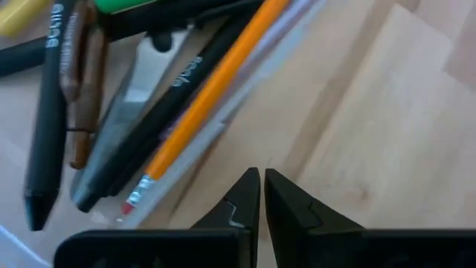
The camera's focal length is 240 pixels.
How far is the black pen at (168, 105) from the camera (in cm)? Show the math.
Real size ≈ 1.1 cm
Opposite edges: (160, 98), (178, 114)
Size in the image = √((178 - 160)² + (114 - 98)²) = 24 px
Depth = focal length × real size / size in the image = 240 × 1.1 / 24 = 11.0 cm
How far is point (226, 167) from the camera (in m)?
0.128
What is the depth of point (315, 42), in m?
0.144
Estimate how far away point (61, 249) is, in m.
0.035
